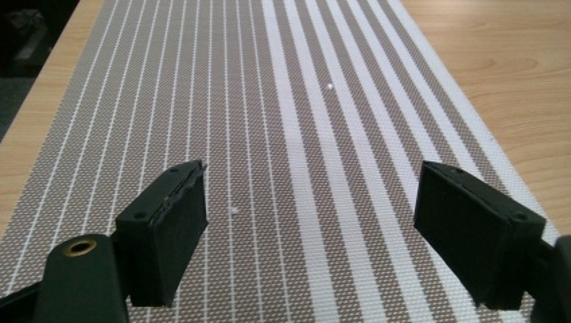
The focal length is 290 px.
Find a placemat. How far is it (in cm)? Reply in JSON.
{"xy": [298, 90], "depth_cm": 22.3}
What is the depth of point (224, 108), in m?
0.207
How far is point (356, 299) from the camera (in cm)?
14.1
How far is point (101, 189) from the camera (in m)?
0.166
